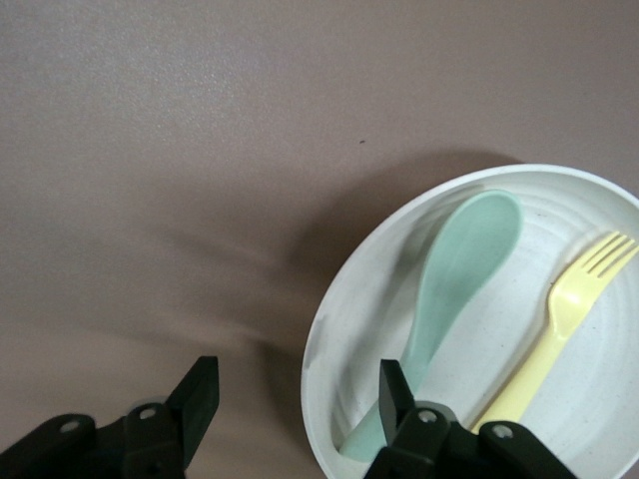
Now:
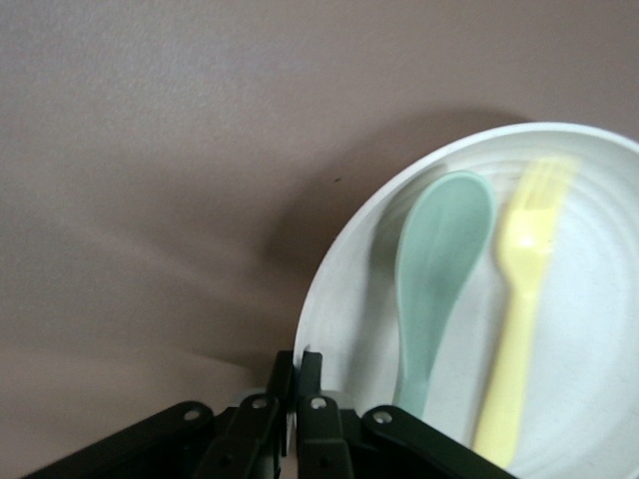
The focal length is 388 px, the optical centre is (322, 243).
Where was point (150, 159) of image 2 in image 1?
[198, 128]
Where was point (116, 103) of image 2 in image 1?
[169, 79]
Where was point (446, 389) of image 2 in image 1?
[471, 340]
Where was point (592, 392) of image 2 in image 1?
[612, 342]
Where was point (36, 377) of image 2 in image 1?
[104, 327]
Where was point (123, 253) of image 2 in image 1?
[176, 214]
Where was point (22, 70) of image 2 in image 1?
[92, 55]
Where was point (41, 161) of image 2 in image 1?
[107, 133]
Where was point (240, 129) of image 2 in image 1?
[275, 98]
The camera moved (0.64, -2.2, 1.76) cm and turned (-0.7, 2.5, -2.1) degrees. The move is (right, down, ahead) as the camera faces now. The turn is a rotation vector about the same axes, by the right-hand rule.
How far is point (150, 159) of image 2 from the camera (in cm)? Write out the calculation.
Match in image 1: (198, 128)
Lens distortion: small
With the camera's turn undone = (198, 128) rotated by (0.7, -2.5, 2.1) degrees = (183, 116)
Disparity in y = 116 - 159 = -43 px
Pixels from centre = 116 - 243 = -127 px
Depth = (focal length · move down - pixels from centre · move ahead) / disparity = (388 · (-2.2) - (-127) · 1.76) / (-43) = (-853.6 - (-223.52)) / (-43) = -630.08 / (-43) = 14.7 cm
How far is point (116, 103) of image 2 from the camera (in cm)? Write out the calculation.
Match in image 1: (169, 79)
Lens distortion: small
With the camera's turn undone = (169, 79) rotated by (0.7, -2.5, 2.1) degrees = (155, 64)
Disparity in x = 155 - 116 = 39 px
Pixels from centre = 155 - 322 = -167 px
Depth = (focal length · move right - pixels from centre · move ahead) / disparity = (388 · 0.64 - (-167) · 1.76) / 39 = (248.32 - (-293.92)) / 39 = 542.24 / 39 = 13.9 cm
